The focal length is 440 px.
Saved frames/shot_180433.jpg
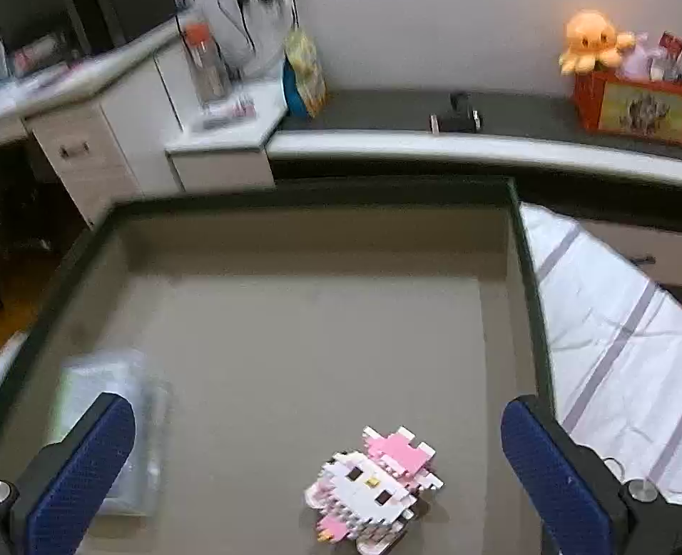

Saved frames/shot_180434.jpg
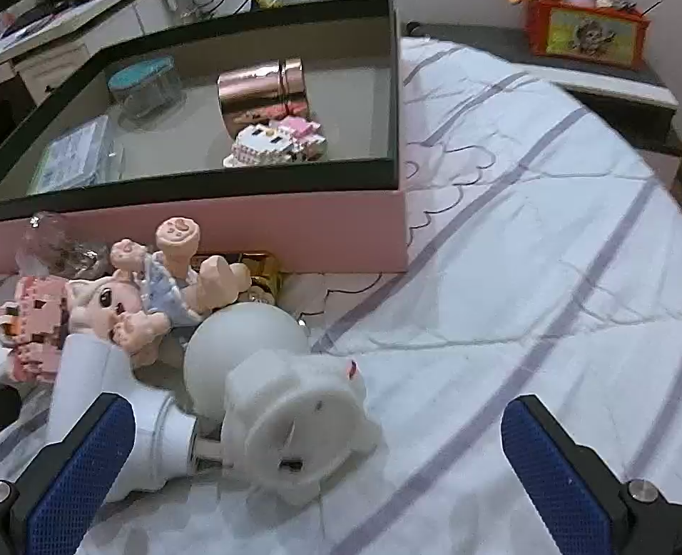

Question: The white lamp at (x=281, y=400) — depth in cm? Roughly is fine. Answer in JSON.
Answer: {"result_cm": 11}

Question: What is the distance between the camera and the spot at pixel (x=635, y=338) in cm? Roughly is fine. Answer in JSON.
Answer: {"result_cm": 15}

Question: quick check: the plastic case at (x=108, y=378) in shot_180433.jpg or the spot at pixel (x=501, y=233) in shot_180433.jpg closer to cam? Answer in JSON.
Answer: {"result": "plastic case at (x=108, y=378) in shot_180433.jpg"}

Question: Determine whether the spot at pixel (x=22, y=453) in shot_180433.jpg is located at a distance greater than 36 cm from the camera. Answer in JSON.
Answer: {"result": false}

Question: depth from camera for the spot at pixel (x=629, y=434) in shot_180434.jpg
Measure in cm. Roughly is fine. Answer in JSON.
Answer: {"result_cm": 13}

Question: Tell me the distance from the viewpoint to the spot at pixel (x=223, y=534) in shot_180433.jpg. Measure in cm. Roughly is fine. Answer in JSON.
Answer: {"result_cm": 18}

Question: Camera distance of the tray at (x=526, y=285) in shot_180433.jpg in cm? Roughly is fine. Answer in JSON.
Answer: {"result_cm": 20}

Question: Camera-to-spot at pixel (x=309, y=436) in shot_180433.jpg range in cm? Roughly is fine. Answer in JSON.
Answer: {"result_cm": 21}

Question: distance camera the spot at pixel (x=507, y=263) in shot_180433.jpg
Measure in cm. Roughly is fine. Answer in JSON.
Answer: {"result_cm": 26}

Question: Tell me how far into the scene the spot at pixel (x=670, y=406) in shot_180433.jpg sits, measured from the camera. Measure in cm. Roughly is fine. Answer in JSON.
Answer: {"result_cm": 18}

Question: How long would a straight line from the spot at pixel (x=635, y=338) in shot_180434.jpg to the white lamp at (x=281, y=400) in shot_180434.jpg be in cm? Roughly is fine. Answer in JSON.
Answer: {"result_cm": 14}

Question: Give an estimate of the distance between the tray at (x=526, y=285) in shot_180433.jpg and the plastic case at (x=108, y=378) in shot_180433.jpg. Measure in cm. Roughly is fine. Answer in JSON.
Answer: {"result_cm": 22}

